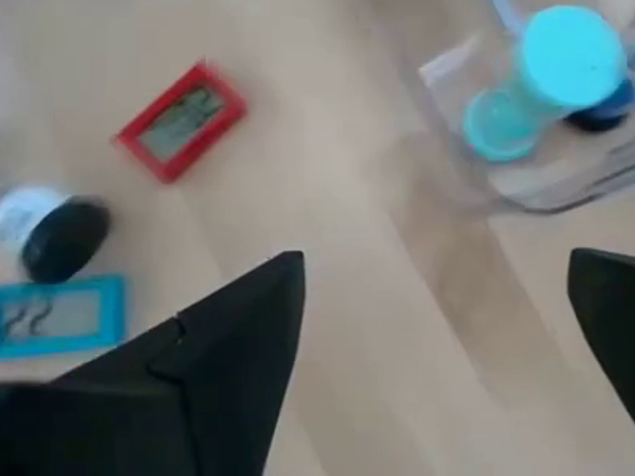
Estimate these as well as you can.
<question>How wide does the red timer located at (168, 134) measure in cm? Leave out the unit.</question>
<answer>3.6</answer>
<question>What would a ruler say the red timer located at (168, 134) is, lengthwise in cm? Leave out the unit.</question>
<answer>6.0</answer>
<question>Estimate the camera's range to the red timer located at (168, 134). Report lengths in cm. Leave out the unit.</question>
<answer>27.6</answer>
